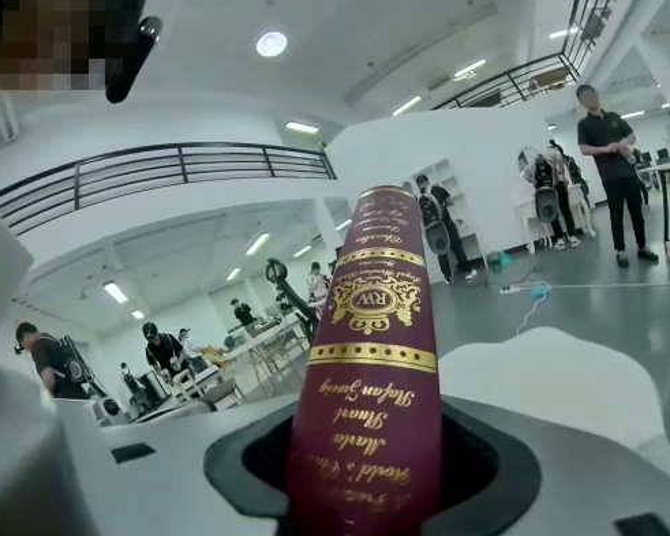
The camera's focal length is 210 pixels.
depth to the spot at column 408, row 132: 3.24 m
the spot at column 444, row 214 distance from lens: 2.55 m
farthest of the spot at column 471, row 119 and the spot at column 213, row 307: The spot at column 213, row 307
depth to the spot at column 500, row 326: 1.20 m
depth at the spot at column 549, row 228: 2.01 m
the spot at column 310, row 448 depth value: 0.07 m
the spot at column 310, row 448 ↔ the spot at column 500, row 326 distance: 1.72 m
